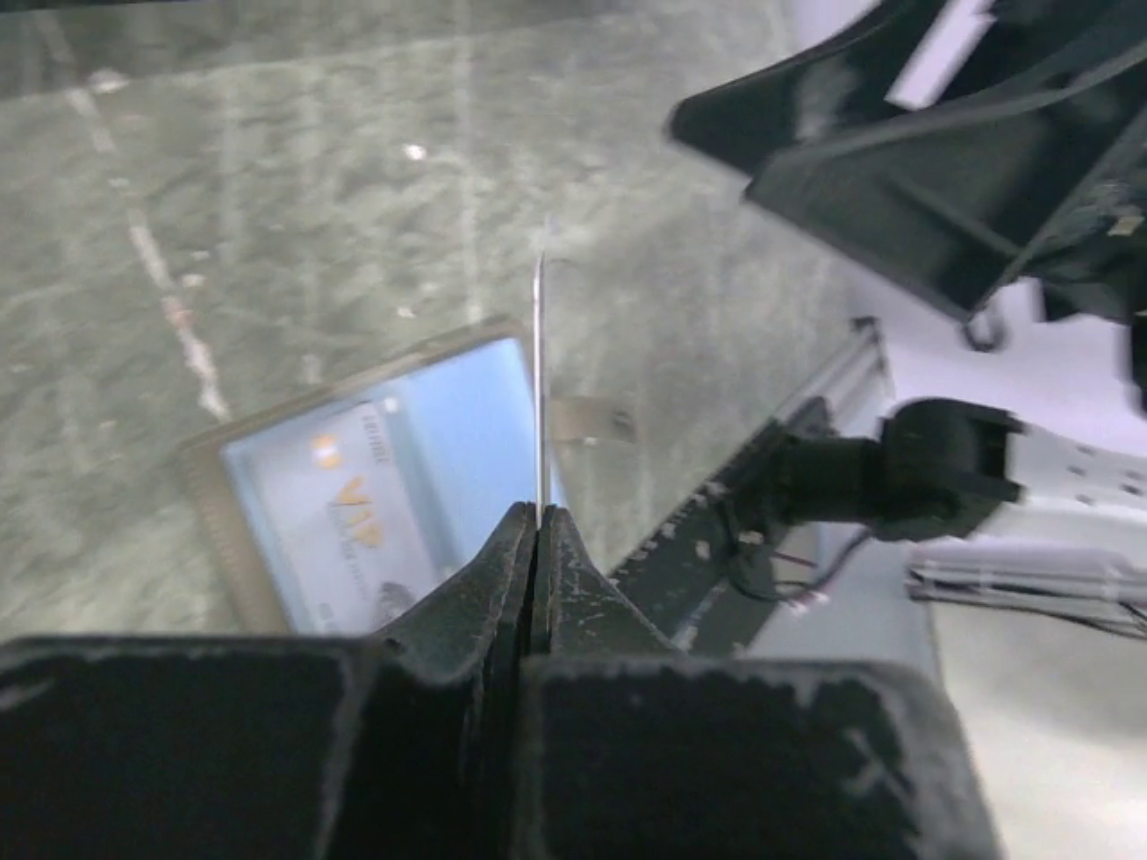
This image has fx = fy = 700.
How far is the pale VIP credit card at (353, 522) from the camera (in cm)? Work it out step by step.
Real size: about 5.0 cm
Edges: (282, 550), (409, 501)
Size in pixels = sqrt((409 - 282)^2 + (550 - 501)^2) = 136 px
Depth = focal length * real size / size in pixels = 700 * 5.0 / 136 = 25.7 cm
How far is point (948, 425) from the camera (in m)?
0.439
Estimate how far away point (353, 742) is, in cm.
3.3
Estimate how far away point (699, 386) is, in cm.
45.7
